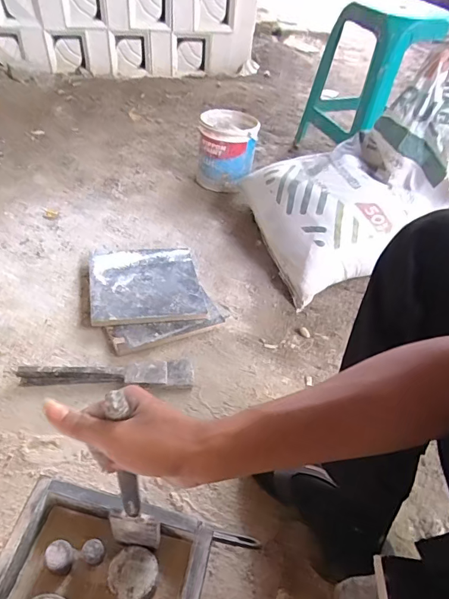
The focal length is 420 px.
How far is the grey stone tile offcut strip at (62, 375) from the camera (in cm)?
80.3
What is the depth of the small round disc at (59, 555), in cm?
49.7
